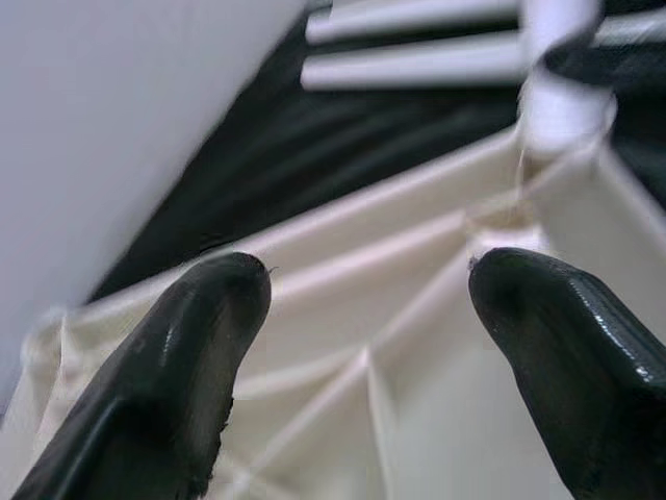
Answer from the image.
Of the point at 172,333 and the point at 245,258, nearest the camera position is the point at 172,333.
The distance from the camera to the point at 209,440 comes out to 69 millimetres.
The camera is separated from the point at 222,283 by 78 millimetres.
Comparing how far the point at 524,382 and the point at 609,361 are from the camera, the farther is the point at 524,382.
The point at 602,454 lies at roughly 62 millimetres from the camera.
